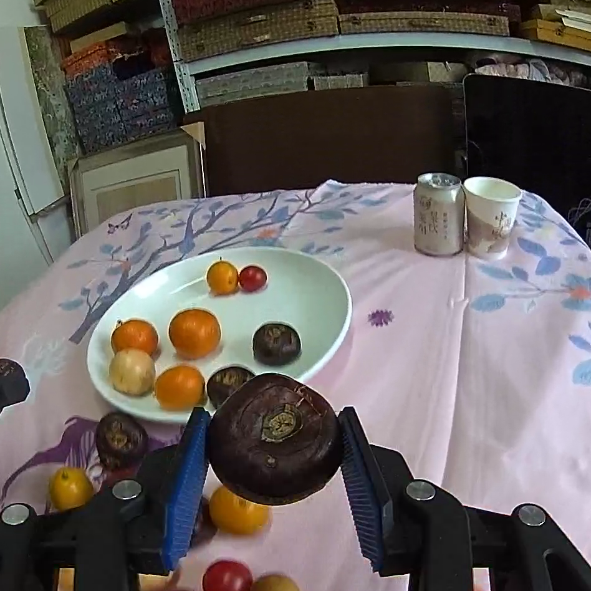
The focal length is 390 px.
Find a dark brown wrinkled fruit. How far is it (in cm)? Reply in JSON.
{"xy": [274, 437], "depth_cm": 10.8}
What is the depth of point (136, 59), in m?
1.298
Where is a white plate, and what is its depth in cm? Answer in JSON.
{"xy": [305, 293], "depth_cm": 39.8}
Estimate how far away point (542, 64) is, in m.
0.805
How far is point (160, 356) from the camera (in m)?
0.367
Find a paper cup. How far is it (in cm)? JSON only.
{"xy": [492, 201], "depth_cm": 36.0}
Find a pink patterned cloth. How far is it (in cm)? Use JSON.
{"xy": [514, 378], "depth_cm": 26.4}
